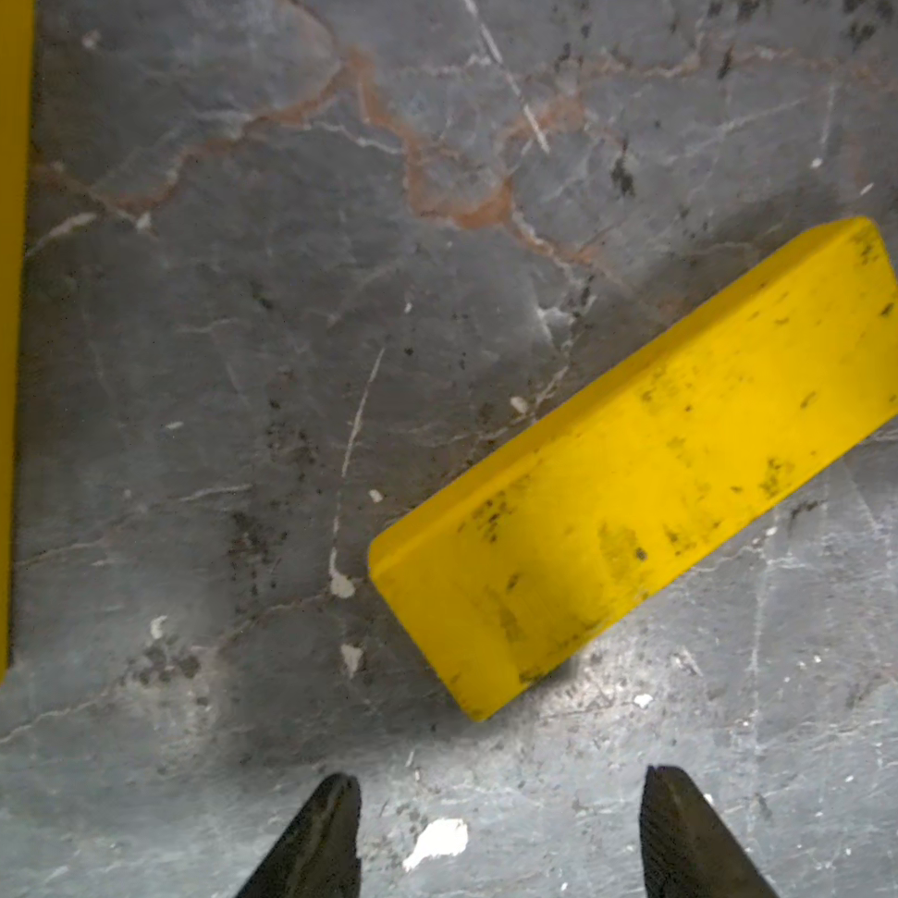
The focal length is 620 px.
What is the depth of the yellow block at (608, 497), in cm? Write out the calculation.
Physical span ≈ 8.8 cm
Edges: (414, 640), (897, 286)
Span in the image = sqrt((897 - 414)^2 + (640 - 286)^2) = 599 px
Distance from the camera = focal length * physical span / span in the image = 620 * 8.8 / 599 = 9.1 cm
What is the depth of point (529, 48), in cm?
9.1
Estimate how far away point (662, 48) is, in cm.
9.5
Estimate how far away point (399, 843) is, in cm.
11.2
